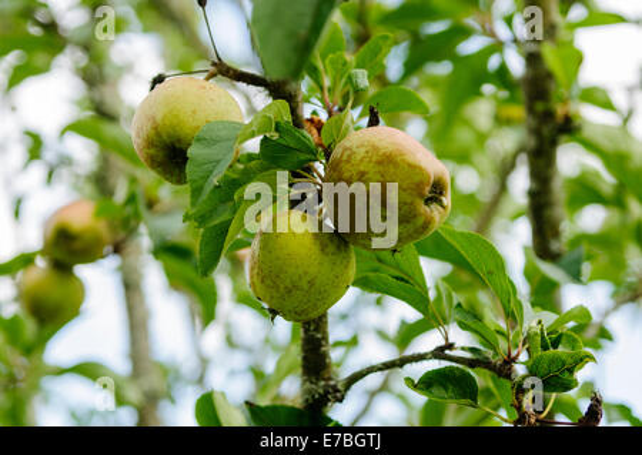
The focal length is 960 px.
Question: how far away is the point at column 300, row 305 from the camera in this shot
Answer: 47.1cm.

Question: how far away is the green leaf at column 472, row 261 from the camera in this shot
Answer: 52.7cm.

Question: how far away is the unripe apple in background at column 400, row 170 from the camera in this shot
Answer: 45.2cm.

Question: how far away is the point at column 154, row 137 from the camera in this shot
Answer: 48.2cm.

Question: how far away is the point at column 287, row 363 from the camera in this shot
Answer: 68.5cm.

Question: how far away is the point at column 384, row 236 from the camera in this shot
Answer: 45.8cm.

